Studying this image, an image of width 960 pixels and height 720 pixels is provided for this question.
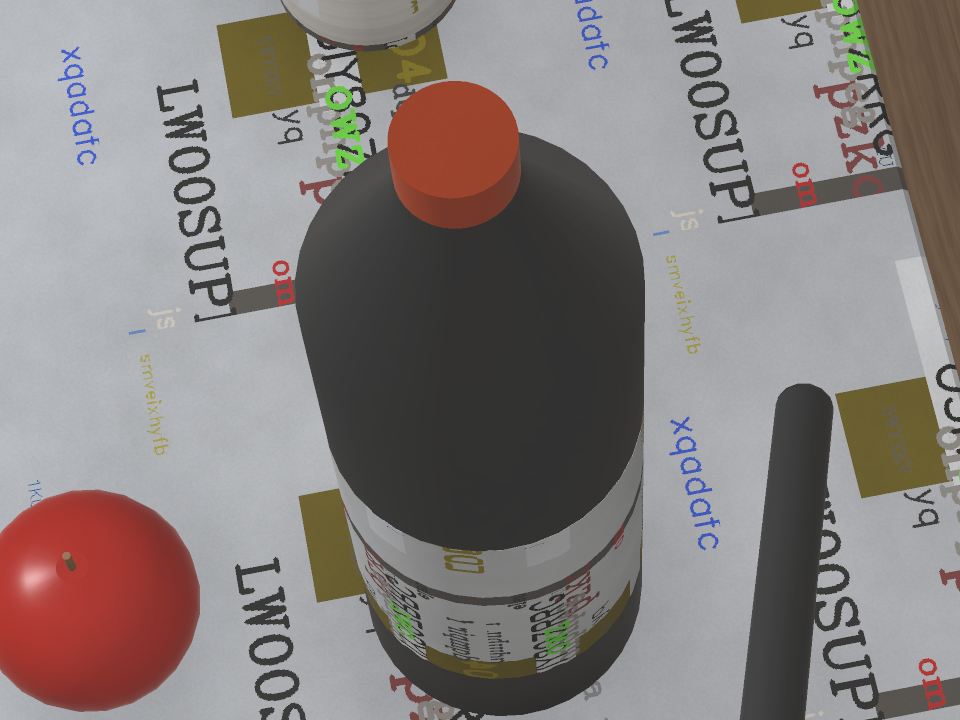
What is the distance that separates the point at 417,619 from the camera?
2.947 feet

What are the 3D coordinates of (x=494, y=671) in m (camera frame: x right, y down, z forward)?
(0.004, 0.094, 0.924)

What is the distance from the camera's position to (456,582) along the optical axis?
851 millimetres

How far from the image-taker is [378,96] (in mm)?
1056

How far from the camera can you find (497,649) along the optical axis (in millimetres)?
905

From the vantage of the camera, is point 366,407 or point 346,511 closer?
point 366,407

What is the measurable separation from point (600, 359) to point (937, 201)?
1.00 metres

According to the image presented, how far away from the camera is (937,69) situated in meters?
1.76

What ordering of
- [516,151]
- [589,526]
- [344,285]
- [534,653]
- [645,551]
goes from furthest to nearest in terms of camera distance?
[645,551]
[534,653]
[589,526]
[344,285]
[516,151]

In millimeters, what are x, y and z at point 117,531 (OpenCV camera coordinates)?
(-110, 52, 934)

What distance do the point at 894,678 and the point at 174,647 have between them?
0.23m

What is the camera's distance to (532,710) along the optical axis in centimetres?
96.6

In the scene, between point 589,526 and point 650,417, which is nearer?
point 589,526

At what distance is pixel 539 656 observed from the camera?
917 millimetres

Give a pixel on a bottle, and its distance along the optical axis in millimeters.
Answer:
[483, 401], 745 millimeters

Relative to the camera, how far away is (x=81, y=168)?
1.05 m

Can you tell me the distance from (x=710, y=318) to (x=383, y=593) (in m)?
0.18

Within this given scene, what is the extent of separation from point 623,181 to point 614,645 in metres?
0.17
